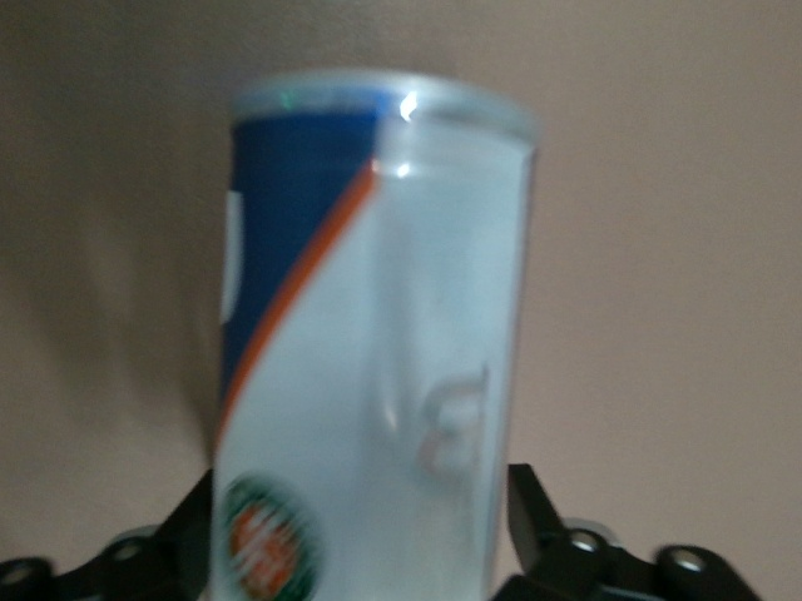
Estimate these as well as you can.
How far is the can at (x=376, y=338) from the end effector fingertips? About 77mm straight-line.
